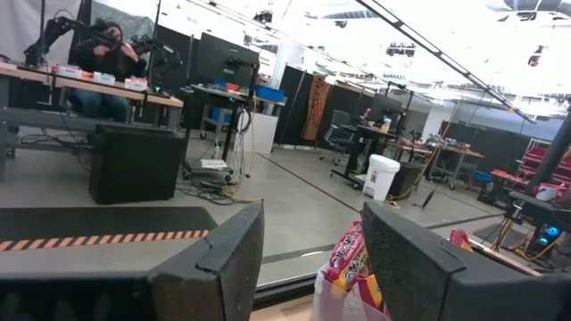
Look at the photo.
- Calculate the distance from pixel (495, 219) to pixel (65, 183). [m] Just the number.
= 5.52
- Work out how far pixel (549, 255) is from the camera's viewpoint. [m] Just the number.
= 3.16
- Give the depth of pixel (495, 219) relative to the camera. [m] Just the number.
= 4.47
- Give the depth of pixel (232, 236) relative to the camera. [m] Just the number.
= 0.08
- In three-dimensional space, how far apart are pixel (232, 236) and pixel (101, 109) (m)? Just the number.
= 3.14
